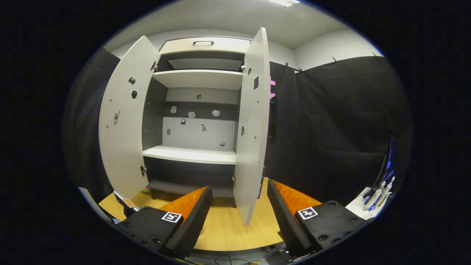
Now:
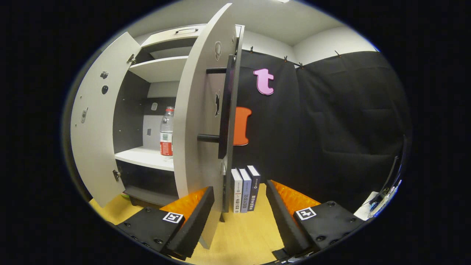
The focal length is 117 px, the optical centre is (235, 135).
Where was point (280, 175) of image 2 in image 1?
[281, 172]
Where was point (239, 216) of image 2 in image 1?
hidden
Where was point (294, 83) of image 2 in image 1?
[294, 88]
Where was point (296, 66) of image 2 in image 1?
[296, 71]
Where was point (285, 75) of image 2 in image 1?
[286, 81]
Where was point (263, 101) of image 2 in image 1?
hidden
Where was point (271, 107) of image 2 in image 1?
[272, 110]
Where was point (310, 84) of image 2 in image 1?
[308, 89]
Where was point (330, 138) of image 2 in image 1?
[325, 138]
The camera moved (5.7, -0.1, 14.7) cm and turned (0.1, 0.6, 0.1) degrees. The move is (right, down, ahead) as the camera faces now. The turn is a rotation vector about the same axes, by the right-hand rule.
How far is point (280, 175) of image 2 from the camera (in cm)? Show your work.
Same point in image 1: (281, 172)
Lens distortion: too large to triangulate
Depth ≈ 107.5 cm
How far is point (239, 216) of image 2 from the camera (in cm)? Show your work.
Same point in image 1: hidden, so can't triangulate
Depth ≈ 54.2 cm
